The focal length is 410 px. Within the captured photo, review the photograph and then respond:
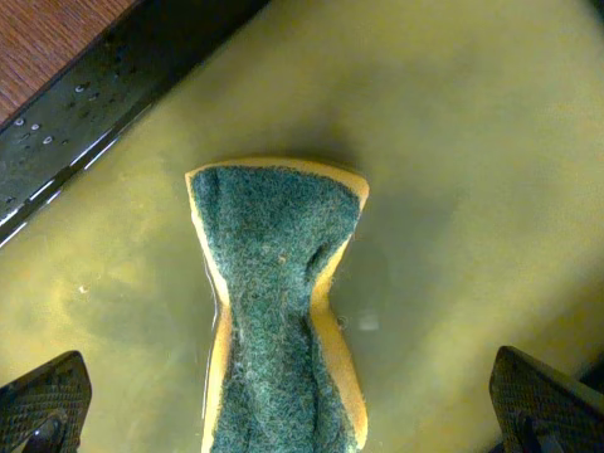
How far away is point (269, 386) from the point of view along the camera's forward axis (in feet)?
0.385

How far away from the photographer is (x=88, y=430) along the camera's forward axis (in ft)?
0.461

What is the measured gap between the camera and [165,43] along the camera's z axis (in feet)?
0.364

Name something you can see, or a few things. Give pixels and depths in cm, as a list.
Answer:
- sponge [273, 302]: 11.6 cm

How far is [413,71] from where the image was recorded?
13.4cm

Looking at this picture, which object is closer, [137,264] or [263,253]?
[263,253]

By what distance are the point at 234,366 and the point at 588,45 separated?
15.5 cm

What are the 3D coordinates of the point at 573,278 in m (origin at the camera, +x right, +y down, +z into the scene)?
(0.099, 0.019, 0.150)

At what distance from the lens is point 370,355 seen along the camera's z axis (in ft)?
0.480

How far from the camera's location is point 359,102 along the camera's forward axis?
0.440 feet

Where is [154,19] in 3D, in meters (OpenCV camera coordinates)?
(-0.037, -0.052, 0.101)

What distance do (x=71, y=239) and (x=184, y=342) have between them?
0.051m

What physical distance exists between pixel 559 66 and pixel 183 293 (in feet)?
0.487

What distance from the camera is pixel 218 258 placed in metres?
0.115

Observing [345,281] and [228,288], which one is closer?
[228,288]

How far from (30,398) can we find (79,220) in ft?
0.230

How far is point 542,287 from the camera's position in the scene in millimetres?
149
